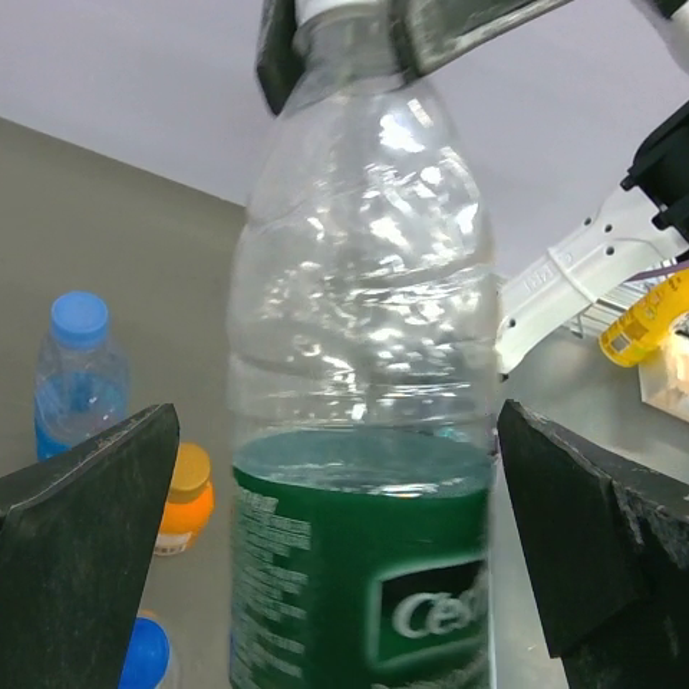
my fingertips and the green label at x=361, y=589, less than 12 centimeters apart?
Yes

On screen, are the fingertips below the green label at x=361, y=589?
No

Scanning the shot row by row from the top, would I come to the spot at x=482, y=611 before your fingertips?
No

